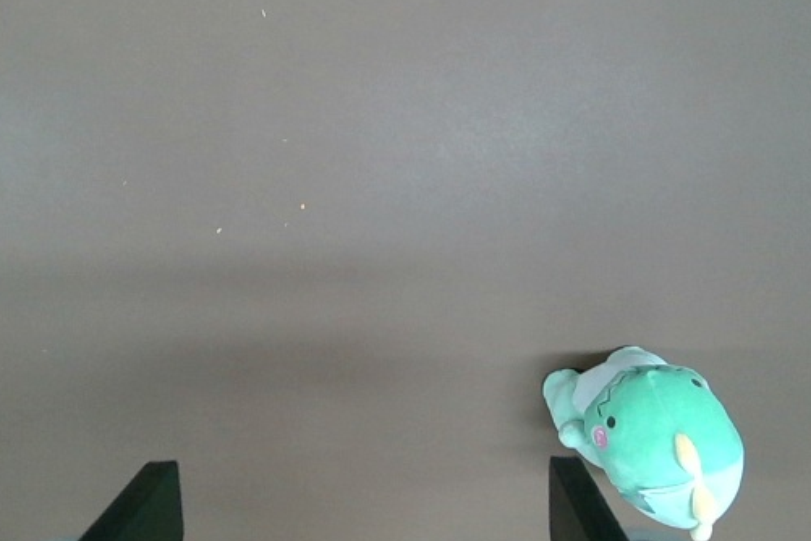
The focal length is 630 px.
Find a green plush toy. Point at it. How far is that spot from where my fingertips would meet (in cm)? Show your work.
Where the fingertips would meet: at (365, 470), depth ≈ 16.4 cm
Green plush toy: at (641, 417), depth ≈ 42.9 cm
Forward = object depth - fingertip depth = 42.9 - 16.4 = 26.5 cm
Right of the fingertips ≈ 17.2 cm
Down from the fingertips ≈ 6.1 cm
Total distance = sqrt(forward^2 + right^2 + down^2) = sqrt(26.5^2 + 17.2^2 + 6.1^2) = 32.2 cm
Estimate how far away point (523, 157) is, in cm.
58.0
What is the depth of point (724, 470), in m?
0.417
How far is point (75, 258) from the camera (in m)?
0.590
